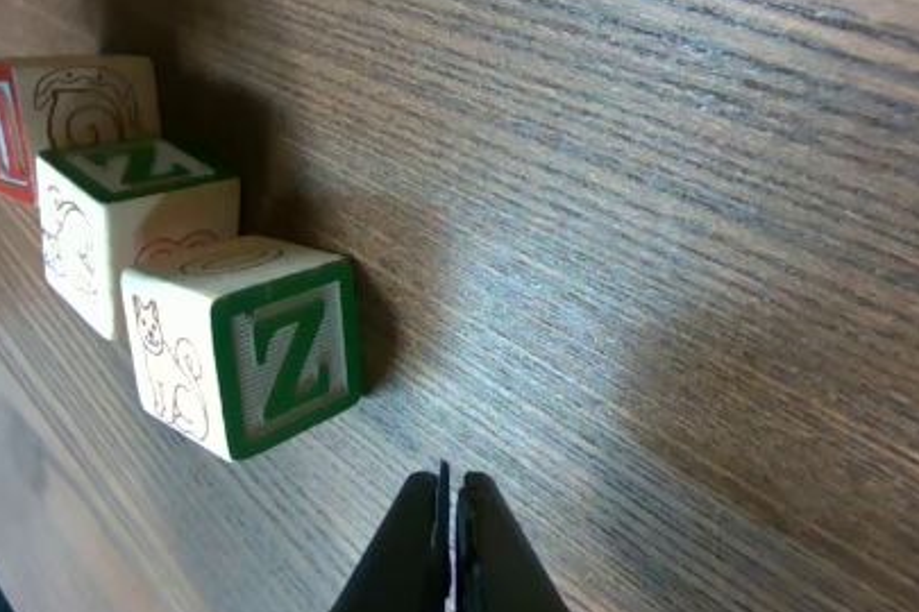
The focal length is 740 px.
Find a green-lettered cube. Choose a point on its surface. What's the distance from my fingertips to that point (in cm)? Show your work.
Where the fingertips would meet: pixel (449, 506), depth ≈ 9.5 cm
Green-lettered cube: pixel (239, 304), depth ≈ 11.9 cm
Ahead = object depth - fingertip depth = 11.9 - 9.5 = 2.4 cm
Right of the fingertips ≈ -3.4 cm
Down from the fingertips ≈ -2.4 cm
Straight-line distance = √(ahead² + right² + down²) = √(2.4² + (-3.4)² + (-2.4)²) = 4.8 cm
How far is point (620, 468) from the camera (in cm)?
10.6
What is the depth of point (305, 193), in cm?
14.0
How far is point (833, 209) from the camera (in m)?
0.079
